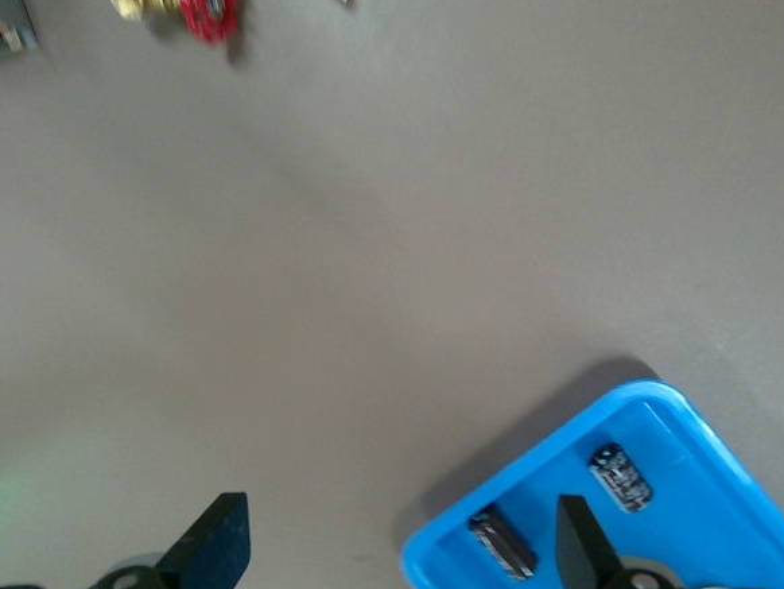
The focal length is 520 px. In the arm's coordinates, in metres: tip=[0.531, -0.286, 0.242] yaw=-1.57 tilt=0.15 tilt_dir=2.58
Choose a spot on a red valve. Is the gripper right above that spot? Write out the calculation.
Red valve: at (210, 22)
Going straight down, the gripper lands at: (447, 336)
Gap right in the image: about -0.149 m
Gap up in the image: about 0.220 m
Image right, in the arm's axes = (cos(yaw), sin(yaw)) = (cos(-1.57), sin(-1.57)) = (0.001, -1.000)
Image up, in the arm's axes = (-sin(yaw), cos(yaw)) = (1.000, 0.001)
Move = gap right * image right + gap up * image up = -0.149 * (0.001, -1.000) + 0.220 * (1.000, 0.001) = (0.220, 0.149) m
Target = tip + move = (0.531, -0.286) + (0.220, 0.149) = (0.751, -0.137) m
Distance to move = sqrt(0.220^2 + 0.149^2) = 0.266 m
Lined up (within 0.02 m)? 0.266 >= 0.02, so no
